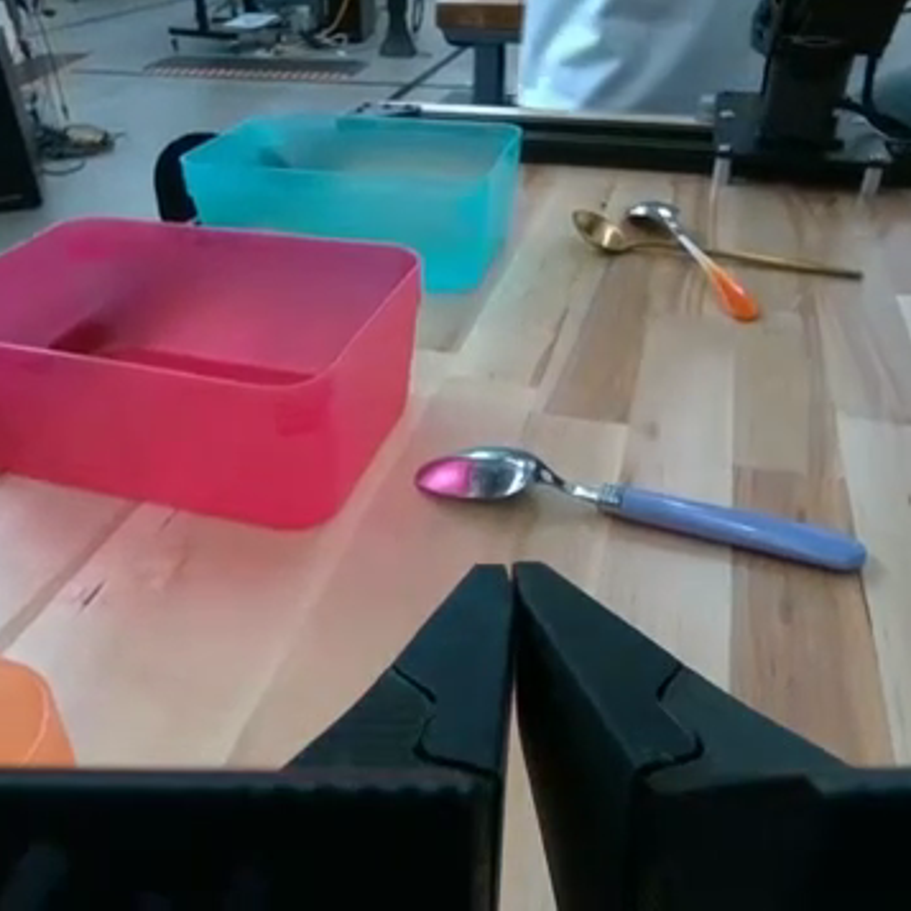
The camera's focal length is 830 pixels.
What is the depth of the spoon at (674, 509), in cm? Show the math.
True size ≈ 16.2 cm
Endpoints: (426, 463), (860, 544)
Size in the image = √((860 - 426)² + (544 - 463)²) = 441 px
Distance from the camera = focal length × true size / size in the image = 830 × 16.2 / 441 = 30.5 cm
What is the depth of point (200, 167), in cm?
47.9
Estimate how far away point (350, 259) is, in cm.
36.3
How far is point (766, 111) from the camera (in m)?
0.63
